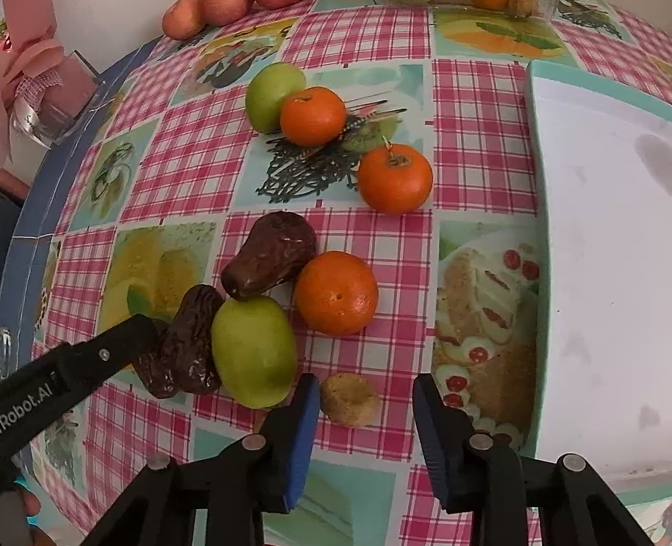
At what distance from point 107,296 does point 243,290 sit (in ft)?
0.555

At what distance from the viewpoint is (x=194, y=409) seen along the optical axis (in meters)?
0.158

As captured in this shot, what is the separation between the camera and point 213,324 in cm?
13.2

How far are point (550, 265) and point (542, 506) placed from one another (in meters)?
0.085

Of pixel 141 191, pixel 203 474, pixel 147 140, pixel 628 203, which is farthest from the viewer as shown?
pixel 147 140

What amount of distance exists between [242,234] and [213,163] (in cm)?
7.1

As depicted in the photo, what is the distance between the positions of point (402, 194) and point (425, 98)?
9.1 centimetres

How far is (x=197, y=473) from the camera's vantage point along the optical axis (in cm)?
6.6

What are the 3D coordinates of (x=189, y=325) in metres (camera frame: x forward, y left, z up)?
(0.138, 0.070, -0.024)

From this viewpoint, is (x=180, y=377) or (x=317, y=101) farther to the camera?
(x=317, y=101)

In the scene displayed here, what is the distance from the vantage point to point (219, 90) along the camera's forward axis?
0.775 feet

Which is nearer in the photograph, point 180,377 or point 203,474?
point 203,474

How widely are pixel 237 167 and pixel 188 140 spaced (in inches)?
2.87

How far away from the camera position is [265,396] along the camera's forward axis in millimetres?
125

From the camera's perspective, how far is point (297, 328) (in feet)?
0.513

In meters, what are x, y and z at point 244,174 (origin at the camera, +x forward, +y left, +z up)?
(0.197, 0.061, 0.065)

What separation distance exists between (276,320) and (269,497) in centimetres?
7.8

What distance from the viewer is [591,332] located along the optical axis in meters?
0.112

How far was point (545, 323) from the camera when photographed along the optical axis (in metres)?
0.101

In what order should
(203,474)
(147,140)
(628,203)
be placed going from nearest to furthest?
(203,474) < (628,203) < (147,140)

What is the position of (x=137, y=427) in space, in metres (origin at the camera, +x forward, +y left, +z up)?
(0.165, 0.136, -0.099)

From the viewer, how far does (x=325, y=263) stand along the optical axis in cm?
13.1

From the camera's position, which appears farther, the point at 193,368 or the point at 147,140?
the point at 147,140
